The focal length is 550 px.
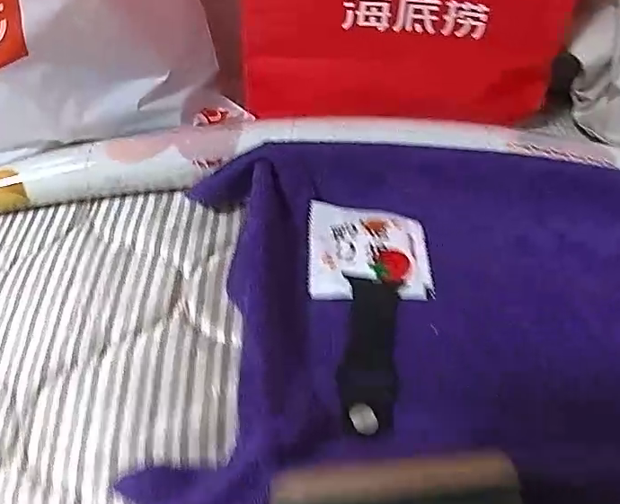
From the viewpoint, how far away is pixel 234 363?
254 mm

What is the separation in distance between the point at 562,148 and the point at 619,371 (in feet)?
0.537

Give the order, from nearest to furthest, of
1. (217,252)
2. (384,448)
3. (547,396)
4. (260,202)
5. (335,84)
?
(384,448)
(547,396)
(260,202)
(217,252)
(335,84)

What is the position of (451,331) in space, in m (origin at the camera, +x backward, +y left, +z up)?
(-0.263, -0.069, -0.038)

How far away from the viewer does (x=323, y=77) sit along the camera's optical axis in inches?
15.23

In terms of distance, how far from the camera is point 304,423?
0.634 ft

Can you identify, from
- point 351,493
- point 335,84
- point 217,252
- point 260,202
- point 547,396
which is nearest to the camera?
point 351,493

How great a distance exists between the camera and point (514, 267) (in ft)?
0.983

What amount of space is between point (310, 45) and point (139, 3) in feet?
0.399

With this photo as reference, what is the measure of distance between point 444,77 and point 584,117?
13.5 cm

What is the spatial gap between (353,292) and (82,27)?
8.61 inches

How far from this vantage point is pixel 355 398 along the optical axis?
229mm

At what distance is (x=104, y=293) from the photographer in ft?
0.943

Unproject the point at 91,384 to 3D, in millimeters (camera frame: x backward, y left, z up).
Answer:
(-246, 106, -57)

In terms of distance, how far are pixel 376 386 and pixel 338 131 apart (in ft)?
0.540

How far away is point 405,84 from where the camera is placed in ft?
1.275

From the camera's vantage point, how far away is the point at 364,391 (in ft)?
0.766

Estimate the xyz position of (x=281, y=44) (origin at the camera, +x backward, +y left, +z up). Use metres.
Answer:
(-0.370, 0.023, 0.147)

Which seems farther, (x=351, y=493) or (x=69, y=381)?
(x=69, y=381)

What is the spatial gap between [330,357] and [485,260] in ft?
0.372

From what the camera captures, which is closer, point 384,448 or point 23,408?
point 384,448

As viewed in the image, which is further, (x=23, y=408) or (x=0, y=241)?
(x=0, y=241)

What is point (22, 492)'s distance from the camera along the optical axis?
0.674ft
